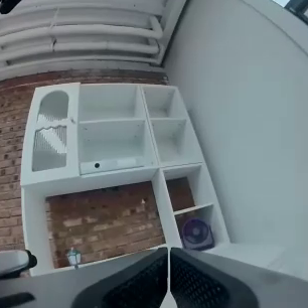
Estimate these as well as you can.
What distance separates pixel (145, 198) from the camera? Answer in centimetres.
From the viewpoint of this photo, pixel (145, 198) is 106.3 centimetres away.

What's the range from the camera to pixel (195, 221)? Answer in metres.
From where the picture was taken, pixel (195, 221) is about 0.761 metres away.

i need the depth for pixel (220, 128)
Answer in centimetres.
Pixel (220, 128) appears at a camera distance of 96.1 centimetres.

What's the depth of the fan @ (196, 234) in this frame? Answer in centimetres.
The camera sees the fan @ (196, 234) at a depth of 73.4 centimetres.

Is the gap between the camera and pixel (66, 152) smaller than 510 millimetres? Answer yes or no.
no

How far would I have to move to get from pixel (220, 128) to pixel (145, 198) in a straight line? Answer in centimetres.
The vector from pixel (220, 128) to pixel (145, 198) has a length of 71.4 centimetres.

